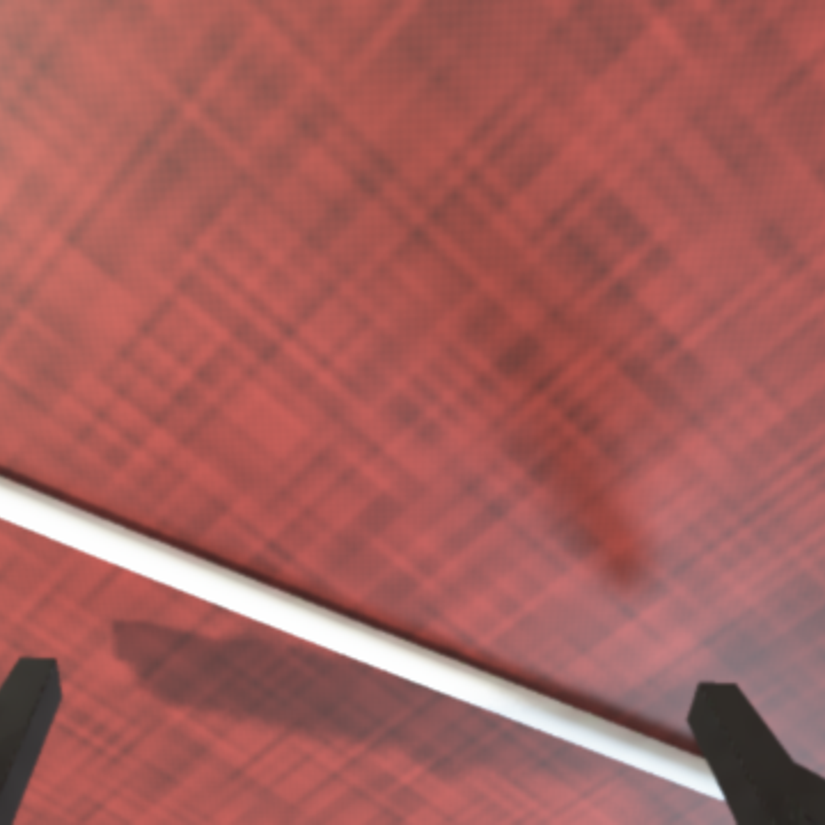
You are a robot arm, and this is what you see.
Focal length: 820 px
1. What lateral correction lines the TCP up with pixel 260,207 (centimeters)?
1.8 centimeters left
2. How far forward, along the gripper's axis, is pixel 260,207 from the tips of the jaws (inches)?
~0.6 inches
